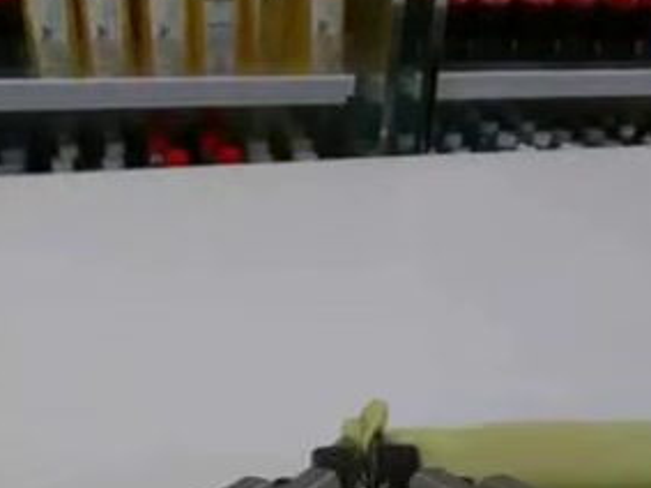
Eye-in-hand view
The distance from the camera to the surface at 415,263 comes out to 44.6 cm.
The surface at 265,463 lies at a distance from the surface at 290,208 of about 23.8 cm.
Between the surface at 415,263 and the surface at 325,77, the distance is 66.5 cm.
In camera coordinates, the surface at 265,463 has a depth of 28.9 cm.
